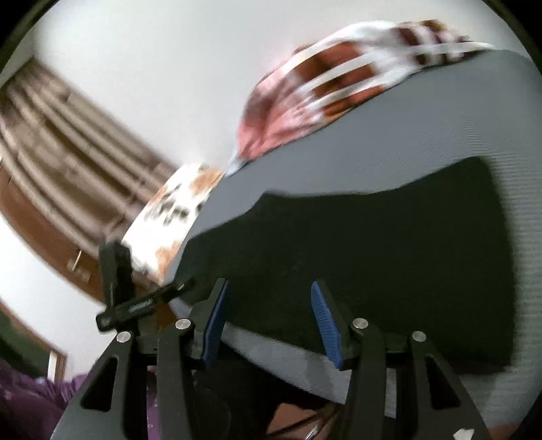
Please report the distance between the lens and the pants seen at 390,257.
163mm

